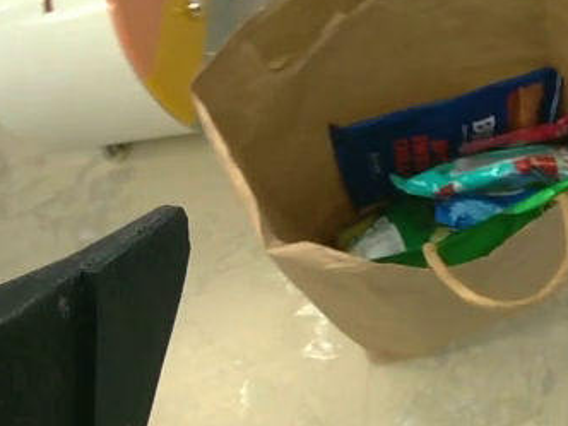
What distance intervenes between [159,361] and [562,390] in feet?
1.666

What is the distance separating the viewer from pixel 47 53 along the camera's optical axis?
1.953ft

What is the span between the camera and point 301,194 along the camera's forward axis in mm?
564

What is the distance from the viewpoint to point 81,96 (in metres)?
0.623

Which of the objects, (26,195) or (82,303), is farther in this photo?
(26,195)

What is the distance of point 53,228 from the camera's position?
31.64 inches

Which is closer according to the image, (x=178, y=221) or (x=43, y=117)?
(x=178, y=221)

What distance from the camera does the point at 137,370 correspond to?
12.8 cm

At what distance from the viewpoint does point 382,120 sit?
0.528 meters

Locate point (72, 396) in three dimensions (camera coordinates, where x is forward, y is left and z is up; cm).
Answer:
(10.4, 3.0, -2.6)

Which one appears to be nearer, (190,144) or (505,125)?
(505,125)

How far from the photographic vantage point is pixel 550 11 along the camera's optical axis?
16.93 inches

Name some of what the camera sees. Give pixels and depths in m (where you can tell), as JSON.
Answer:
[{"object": "green packet", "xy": [469, 236]}, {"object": "teal packet", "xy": [491, 175], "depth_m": 0.488}, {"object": "red packet", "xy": [526, 136], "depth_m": 0.514}, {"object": "blue packet", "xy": [431, 141], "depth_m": 0.555}]

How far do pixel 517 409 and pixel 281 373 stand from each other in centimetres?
21.7

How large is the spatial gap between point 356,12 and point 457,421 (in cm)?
35.6

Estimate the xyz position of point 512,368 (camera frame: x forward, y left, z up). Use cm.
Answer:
(57.6, -19.9, -13.6)

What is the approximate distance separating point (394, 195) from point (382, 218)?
3.6 centimetres

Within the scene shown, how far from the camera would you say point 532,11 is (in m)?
0.442
